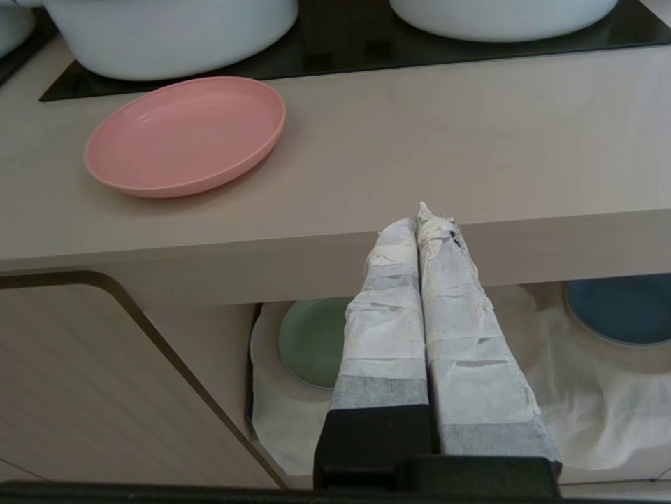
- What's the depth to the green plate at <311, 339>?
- 771 millimeters
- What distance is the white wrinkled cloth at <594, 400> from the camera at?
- 648 millimeters
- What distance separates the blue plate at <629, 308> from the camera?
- 691 millimeters
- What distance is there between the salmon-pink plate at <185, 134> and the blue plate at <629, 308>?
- 705 millimeters
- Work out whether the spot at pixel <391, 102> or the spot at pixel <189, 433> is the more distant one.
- The spot at pixel <189, 433>
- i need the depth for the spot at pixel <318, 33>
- 610 millimeters
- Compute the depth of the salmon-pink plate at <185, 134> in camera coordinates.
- 482 millimeters
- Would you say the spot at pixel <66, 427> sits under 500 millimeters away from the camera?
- No
